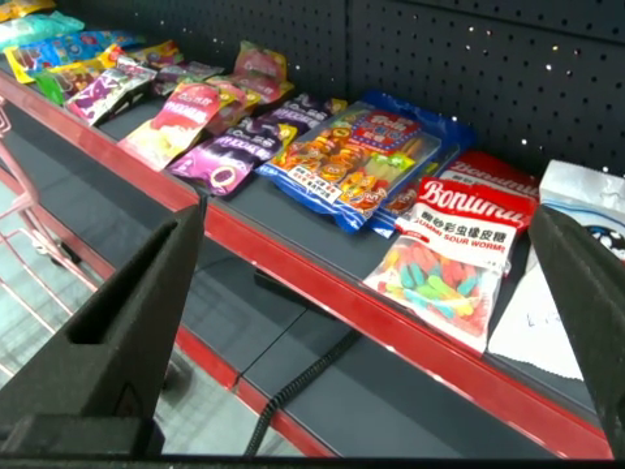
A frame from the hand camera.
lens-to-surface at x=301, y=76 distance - 74.3 centimetres
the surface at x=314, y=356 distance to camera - 85.1 centimetres
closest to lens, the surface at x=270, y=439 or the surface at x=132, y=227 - the surface at x=270, y=439
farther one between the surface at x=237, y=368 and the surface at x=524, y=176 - the surface at x=237, y=368
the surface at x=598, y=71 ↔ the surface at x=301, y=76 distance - 44.7 centimetres
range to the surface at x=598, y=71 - 45.0 centimetres
